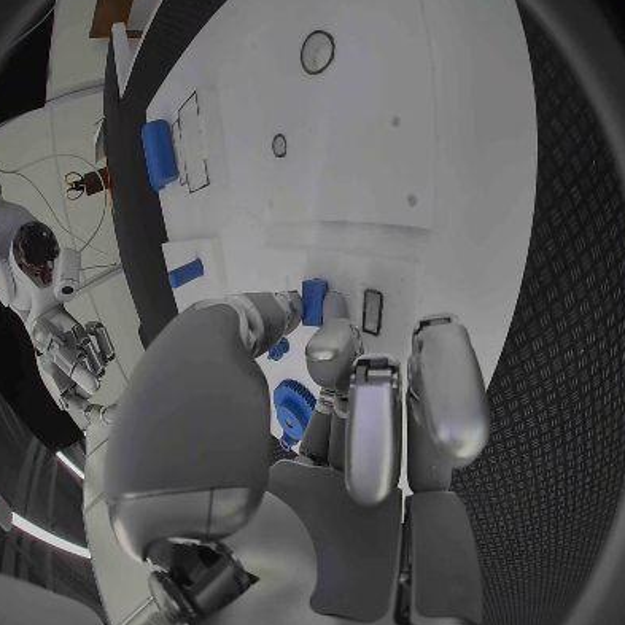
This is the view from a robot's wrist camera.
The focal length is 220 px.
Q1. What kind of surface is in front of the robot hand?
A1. It is a pale, flat tabletop with dark outlines of shapes marked on it.

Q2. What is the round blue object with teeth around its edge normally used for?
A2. It looks like a gear, which is normally used to pass turning motion from one part of a machine to another.

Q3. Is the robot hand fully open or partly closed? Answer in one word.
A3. Closed

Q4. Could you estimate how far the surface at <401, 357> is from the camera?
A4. 125mm.

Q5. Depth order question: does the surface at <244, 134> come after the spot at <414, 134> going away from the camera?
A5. Yes.

